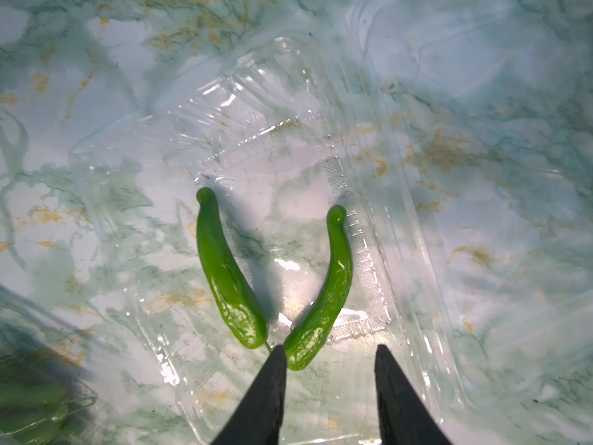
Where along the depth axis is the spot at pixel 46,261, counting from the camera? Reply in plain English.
I'd say 22.4 cm.
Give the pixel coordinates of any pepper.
328,285
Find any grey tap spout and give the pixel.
I don't see any grey tap spout in this image.
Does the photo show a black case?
no
